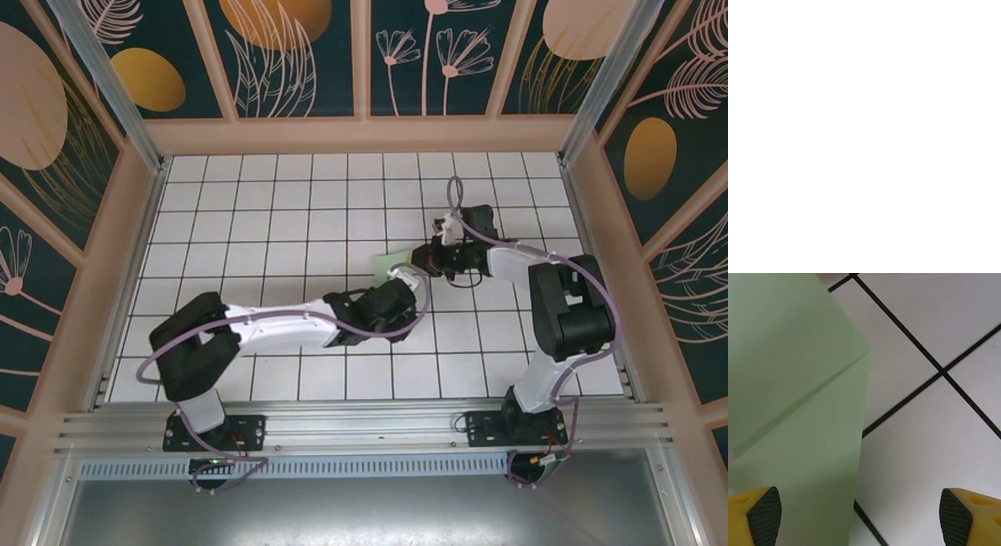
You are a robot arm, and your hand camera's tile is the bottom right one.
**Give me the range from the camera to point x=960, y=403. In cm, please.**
17.3 cm

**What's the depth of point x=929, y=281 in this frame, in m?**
0.194 m

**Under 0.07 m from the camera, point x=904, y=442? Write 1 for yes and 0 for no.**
0

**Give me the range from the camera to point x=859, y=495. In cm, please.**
16.0 cm

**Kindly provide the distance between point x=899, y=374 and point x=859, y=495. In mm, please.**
83 mm

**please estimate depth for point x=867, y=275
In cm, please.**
19.4 cm

